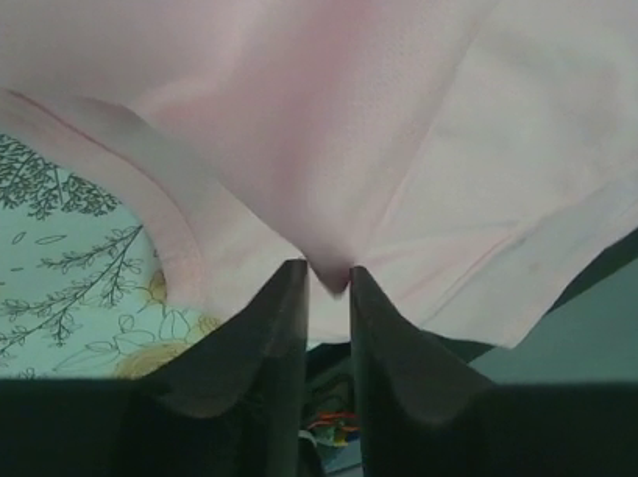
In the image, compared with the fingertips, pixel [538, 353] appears lower.
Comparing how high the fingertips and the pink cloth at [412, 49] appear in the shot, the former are lower.
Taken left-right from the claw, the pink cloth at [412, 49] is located 2.4 centimeters to the right.
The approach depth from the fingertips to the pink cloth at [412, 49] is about 5.7 centimeters.
